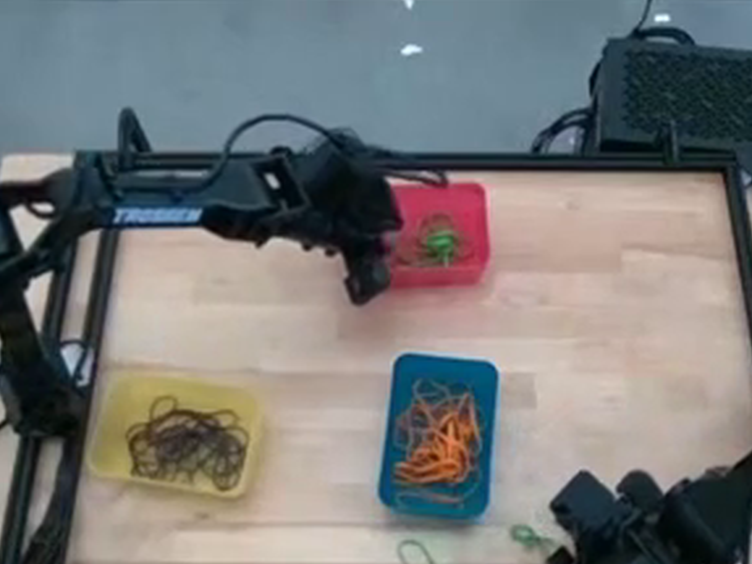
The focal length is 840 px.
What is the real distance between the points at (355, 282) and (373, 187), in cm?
11.1
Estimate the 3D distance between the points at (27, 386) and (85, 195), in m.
0.289
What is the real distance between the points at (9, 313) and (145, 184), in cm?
18.0
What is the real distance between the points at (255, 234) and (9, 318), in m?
0.245
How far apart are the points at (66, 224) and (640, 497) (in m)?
0.635
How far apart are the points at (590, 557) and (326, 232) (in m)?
0.446
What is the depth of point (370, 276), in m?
0.957
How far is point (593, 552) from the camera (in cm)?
85.0
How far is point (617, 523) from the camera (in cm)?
83.7
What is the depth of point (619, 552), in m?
0.762
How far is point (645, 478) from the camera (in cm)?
90.5
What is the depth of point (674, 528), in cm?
72.2
